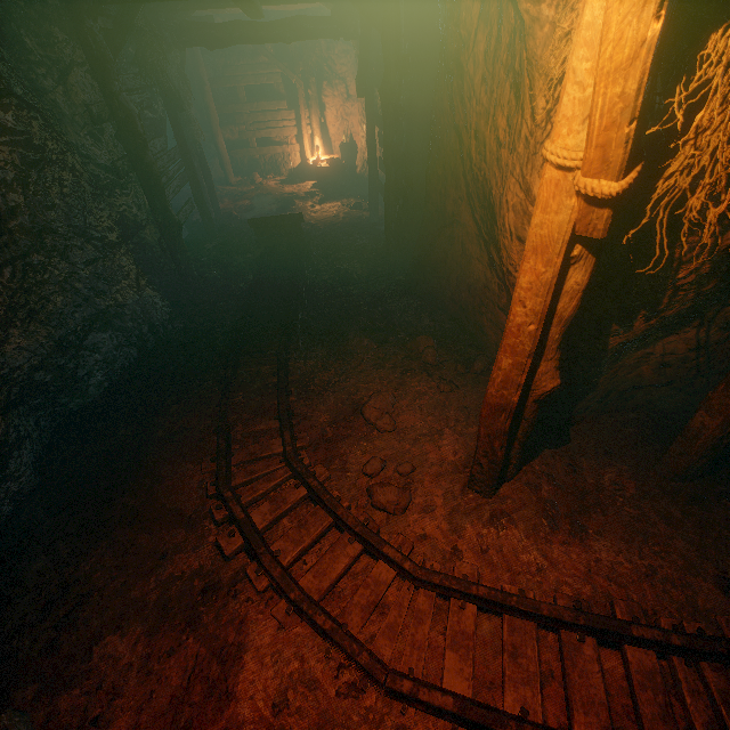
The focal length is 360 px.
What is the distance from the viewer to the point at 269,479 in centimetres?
379

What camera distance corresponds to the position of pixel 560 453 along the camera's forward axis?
3.96m

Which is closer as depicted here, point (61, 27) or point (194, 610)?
point (194, 610)

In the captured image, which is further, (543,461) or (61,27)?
(61,27)

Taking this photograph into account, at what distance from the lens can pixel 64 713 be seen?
2.59 metres

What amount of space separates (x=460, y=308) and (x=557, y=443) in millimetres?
2373

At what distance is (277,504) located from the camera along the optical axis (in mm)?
3574

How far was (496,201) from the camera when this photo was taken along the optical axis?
3.65 metres

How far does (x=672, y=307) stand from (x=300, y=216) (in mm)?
6846

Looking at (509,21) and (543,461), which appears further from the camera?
(543,461)

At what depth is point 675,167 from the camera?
1.72 meters

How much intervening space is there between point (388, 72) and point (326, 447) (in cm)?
565

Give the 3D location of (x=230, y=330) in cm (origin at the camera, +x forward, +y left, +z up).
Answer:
(610, 224, 58)

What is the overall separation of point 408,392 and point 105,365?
14.1 feet

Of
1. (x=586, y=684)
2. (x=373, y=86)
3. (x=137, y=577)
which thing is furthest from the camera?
(x=373, y=86)

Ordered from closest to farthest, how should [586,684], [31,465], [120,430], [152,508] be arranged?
[586,684] < [152,508] < [31,465] < [120,430]

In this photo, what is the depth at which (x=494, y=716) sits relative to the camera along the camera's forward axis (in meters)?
2.29

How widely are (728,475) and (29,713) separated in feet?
20.2

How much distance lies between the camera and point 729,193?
4.72ft

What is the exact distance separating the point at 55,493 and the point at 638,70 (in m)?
5.60

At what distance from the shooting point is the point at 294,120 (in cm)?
1288

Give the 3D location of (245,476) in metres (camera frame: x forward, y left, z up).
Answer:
(3.84, 1.25, -1.17)

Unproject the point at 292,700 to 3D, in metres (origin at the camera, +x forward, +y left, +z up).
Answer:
(2.44, 0.48, -2.25)
